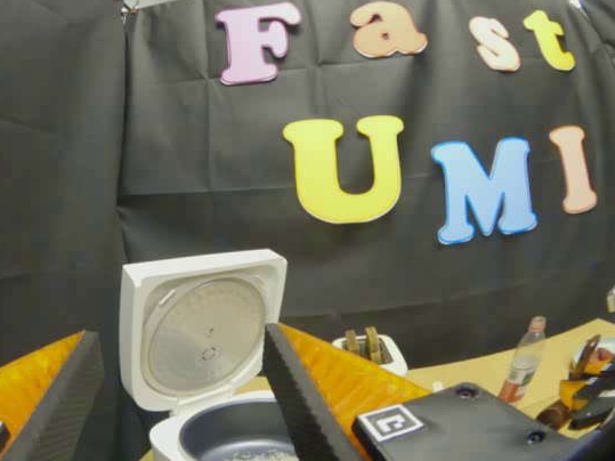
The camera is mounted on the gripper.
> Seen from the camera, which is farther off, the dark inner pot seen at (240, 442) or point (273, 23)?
Point (273, 23).
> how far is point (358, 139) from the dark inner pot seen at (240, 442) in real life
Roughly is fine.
About 90 centimetres.
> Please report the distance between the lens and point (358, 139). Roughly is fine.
About 103 centimetres.
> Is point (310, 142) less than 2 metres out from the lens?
Yes.
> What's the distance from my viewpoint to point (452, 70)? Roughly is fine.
About 103 centimetres.
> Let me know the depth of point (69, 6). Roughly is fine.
About 74 centimetres.
